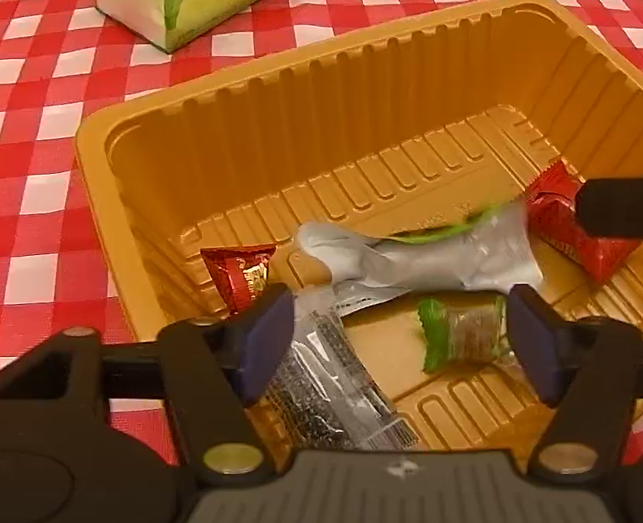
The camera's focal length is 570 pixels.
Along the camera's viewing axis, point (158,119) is 239 mm out.
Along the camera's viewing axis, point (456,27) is 279 mm out.
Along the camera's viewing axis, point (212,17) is 353 mm out.
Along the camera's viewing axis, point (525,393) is 238 mm out.
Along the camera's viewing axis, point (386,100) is 290 mm out.
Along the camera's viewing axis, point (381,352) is 249 mm out.
